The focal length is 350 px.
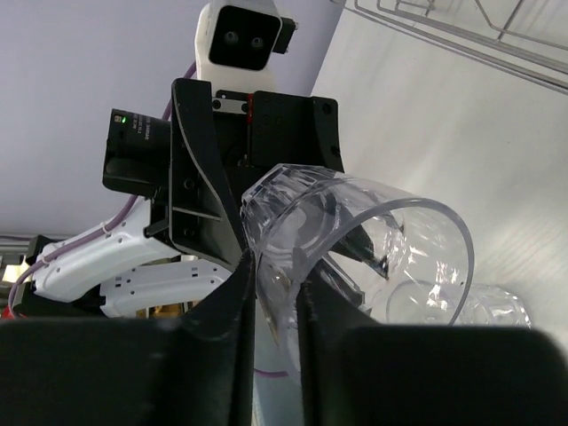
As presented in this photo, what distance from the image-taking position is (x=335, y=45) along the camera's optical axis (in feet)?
1.942

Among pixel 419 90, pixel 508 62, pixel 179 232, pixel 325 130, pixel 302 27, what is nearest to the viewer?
pixel 179 232

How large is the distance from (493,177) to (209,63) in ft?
0.882

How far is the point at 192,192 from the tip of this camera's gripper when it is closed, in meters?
0.079

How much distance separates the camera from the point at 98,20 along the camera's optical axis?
20.71 inches

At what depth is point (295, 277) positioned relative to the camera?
0.115 metres

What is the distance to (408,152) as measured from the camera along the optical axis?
421 mm

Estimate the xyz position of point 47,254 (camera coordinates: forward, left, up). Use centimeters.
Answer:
(40.4, 28.0, -4.9)

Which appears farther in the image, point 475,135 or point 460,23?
point 460,23

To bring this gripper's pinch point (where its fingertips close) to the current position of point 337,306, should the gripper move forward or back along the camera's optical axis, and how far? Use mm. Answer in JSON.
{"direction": "back", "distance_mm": 65}

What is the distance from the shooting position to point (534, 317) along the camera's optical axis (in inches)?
11.04

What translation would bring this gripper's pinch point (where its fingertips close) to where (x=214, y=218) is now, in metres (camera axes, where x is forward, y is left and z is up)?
(0.032, 0.034, 0.015)

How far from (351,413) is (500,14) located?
0.402 metres

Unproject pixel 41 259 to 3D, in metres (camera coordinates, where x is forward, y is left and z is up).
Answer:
(0.404, 0.287, -0.055)

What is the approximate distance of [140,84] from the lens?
1.972 feet

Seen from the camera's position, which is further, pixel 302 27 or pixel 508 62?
pixel 302 27

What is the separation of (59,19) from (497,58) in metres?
0.587

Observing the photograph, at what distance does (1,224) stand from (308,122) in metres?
0.774

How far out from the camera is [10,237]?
70.1 centimetres

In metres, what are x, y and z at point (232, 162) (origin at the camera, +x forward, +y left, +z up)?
(0.214, 0.032, 0.031)

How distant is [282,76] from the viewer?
0.672 metres

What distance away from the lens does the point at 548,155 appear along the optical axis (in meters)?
0.278

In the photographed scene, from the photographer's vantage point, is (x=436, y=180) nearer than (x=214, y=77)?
No

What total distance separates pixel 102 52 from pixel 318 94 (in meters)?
0.369

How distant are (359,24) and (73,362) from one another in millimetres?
597

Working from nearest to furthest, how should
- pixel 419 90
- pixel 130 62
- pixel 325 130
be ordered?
pixel 325 130, pixel 419 90, pixel 130 62

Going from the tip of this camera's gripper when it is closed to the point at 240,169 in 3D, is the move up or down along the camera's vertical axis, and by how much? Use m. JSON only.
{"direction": "up", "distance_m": 0.043}
